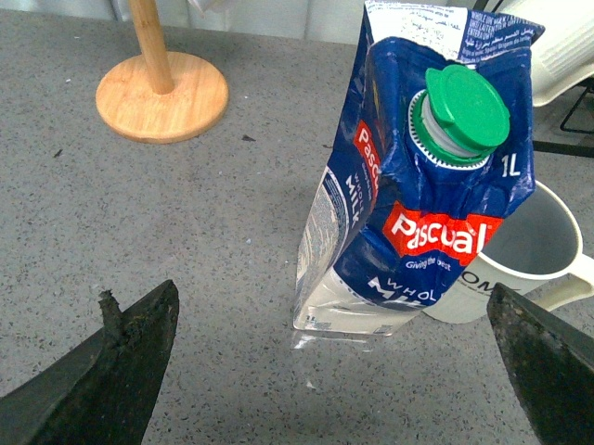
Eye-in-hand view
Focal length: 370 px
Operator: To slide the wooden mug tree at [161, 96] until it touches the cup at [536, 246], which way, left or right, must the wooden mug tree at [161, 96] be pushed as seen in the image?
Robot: Right.
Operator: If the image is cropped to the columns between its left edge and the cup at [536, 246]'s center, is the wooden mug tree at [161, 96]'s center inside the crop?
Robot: Yes.
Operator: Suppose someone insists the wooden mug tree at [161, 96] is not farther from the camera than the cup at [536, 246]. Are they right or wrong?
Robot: Wrong.
